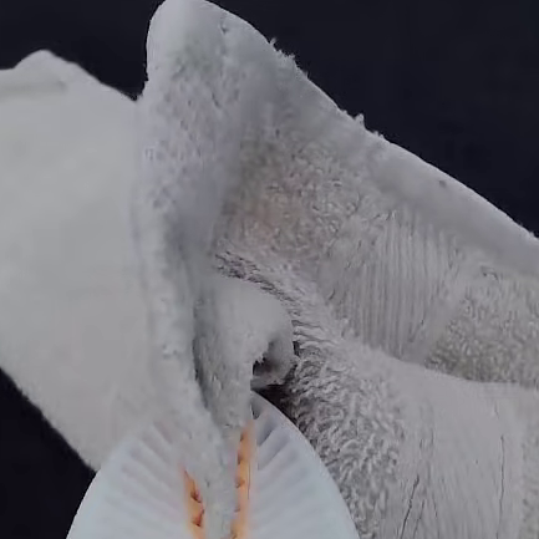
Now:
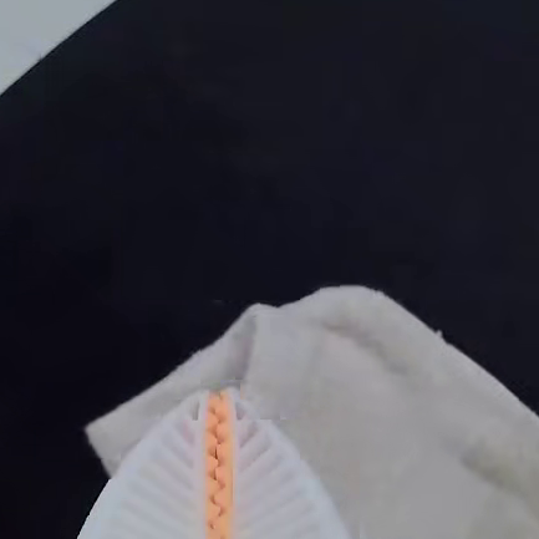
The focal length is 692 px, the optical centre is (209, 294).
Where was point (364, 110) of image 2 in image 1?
out of view
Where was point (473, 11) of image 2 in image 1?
out of view
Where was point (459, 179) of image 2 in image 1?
out of view
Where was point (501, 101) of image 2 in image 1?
out of view
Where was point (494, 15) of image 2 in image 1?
out of view
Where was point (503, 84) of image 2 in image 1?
out of view
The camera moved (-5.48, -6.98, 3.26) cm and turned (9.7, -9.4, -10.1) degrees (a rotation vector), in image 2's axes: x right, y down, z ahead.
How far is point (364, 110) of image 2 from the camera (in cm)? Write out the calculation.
Match in image 1: out of view, so can't triangulate
Depth ≈ 32.5 cm
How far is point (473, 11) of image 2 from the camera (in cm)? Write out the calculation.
Match in image 1: out of view, so can't triangulate
Depth ≈ 34.1 cm
